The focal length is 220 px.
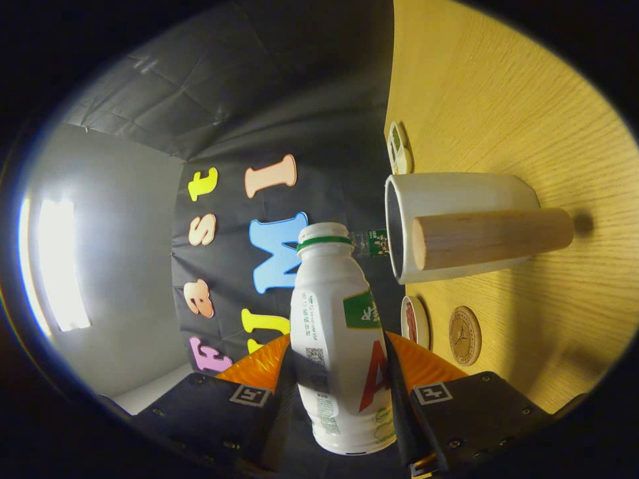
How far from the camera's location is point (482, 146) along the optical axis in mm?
130

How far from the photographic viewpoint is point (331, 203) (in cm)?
81.0

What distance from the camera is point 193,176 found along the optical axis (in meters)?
1.096

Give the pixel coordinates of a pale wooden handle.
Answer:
(492, 237)

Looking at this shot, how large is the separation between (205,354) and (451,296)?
1234mm

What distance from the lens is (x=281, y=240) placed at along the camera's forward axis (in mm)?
857

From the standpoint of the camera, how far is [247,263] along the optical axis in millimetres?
896

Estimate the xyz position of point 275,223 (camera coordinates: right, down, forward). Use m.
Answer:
(-0.181, -0.073, 0.877)

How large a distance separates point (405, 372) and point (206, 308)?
1.120 meters

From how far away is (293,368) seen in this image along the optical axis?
10.1 centimetres

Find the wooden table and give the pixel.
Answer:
(512, 114)

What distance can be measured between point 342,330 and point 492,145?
185 millimetres

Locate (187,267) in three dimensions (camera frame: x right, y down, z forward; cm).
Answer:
(-72.8, 16.1, 103.0)

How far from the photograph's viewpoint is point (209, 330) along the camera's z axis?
0.924 m

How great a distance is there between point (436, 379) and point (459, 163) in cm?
22.4

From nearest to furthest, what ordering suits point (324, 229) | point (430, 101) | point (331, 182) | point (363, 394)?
point (363, 394)
point (324, 229)
point (430, 101)
point (331, 182)

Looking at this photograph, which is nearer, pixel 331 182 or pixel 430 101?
pixel 430 101

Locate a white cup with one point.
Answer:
(458, 199)

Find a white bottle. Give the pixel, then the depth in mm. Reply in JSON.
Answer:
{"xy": [339, 332], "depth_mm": 97}

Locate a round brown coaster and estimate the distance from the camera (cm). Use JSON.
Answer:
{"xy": [464, 335], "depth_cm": 18.2}

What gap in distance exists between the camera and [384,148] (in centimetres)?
76.9

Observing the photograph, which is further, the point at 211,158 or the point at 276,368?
the point at 211,158
